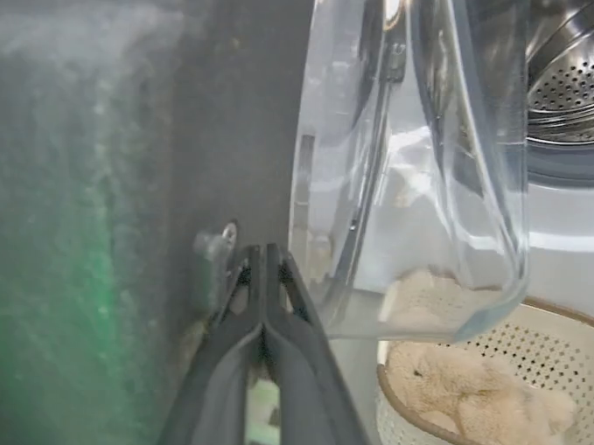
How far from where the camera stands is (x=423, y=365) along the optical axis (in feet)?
1.765

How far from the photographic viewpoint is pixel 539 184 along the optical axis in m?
0.513

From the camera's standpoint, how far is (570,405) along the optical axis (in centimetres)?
56.8

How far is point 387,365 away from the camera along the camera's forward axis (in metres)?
0.543

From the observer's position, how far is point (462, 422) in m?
0.504

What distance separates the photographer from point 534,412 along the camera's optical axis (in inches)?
19.55

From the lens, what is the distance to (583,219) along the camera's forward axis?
518 millimetres

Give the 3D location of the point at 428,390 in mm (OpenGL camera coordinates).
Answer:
(158, -205, -522)

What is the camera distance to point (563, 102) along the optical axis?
0.767 m

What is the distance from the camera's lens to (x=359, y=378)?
1.932 ft
